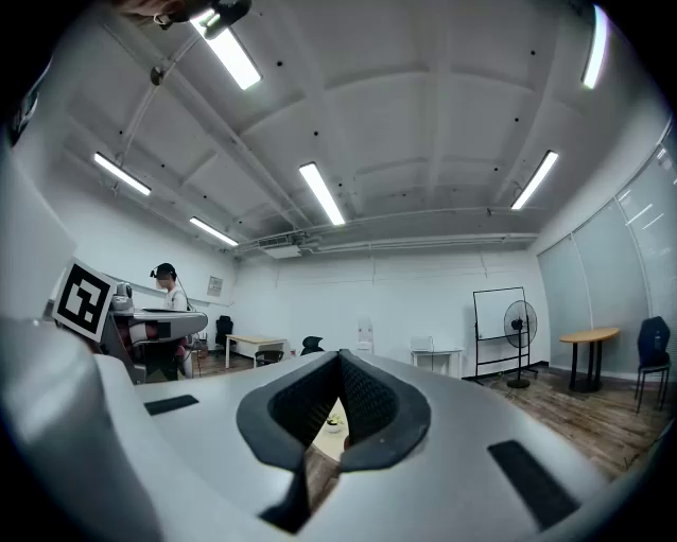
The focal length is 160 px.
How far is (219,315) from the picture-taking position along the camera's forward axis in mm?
4051

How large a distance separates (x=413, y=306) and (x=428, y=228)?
1.803m

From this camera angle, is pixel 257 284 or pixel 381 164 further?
pixel 257 284

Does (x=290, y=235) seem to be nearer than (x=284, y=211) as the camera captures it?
No

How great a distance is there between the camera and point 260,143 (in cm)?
189.0

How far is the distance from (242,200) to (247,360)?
149.56 inches

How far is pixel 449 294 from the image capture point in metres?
2.762

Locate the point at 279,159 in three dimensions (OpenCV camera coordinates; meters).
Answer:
(-0.944, -1.783, 2.194)

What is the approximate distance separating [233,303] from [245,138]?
435.1 cm

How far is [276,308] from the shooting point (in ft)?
12.610

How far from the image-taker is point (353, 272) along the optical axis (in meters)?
3.519

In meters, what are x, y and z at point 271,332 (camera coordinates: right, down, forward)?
(-1.673, 1.525, 3.678)

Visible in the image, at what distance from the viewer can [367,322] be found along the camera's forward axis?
299.1cm

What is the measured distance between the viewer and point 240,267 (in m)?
4.725

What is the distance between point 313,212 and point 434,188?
2581mm

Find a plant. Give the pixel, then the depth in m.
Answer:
[333, 421], 0.528 m

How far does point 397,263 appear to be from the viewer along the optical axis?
128.99 inches

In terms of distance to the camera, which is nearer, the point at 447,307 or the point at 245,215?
the point at 447,307
